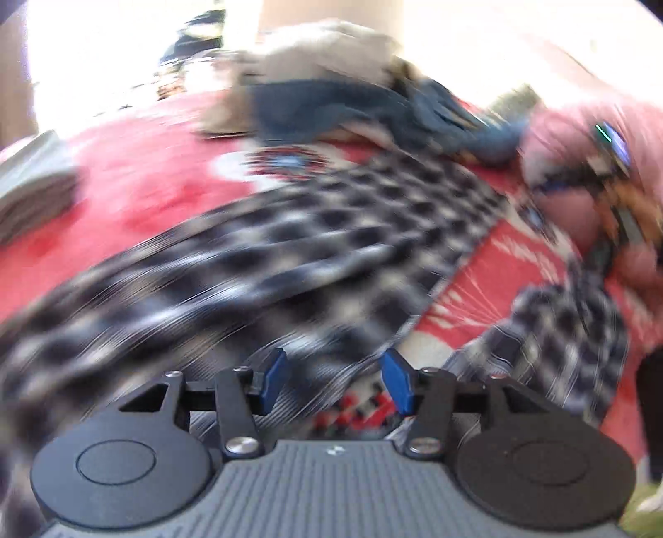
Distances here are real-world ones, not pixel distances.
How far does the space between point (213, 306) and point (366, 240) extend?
176 millimetres

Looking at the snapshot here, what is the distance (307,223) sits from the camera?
1.113 feet

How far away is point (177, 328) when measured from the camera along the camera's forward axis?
21.2 centimetres

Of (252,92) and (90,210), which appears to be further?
(252,92)

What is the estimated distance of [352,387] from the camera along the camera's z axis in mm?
224

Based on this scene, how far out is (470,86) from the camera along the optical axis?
1.32 m

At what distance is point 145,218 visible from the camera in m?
0.30

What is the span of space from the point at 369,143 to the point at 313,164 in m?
0.17

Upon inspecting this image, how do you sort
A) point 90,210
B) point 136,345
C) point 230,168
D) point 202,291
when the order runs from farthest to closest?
1. point 230,168
2. point 90,210
3. point 202,291
4. point 136,345

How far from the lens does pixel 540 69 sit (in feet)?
3.34

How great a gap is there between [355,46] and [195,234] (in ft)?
1.51

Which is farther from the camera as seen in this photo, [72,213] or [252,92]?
[252,92]

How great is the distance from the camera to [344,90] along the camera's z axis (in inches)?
19.17

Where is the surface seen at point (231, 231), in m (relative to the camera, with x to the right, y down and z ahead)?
(-0.104, -0.055, 0.306)

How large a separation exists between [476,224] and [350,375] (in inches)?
12.69

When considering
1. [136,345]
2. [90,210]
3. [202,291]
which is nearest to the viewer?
[136,345]

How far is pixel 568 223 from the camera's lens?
501 millimetres

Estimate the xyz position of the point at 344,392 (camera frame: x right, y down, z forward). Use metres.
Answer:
(0.009, 0.078, 0.219)

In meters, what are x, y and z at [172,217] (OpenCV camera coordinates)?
(-0.183, -0.077, 0.315)

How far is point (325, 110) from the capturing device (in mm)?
500

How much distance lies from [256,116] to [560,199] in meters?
0.61

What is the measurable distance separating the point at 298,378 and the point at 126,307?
152mm

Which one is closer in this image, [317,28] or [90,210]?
[90,210]
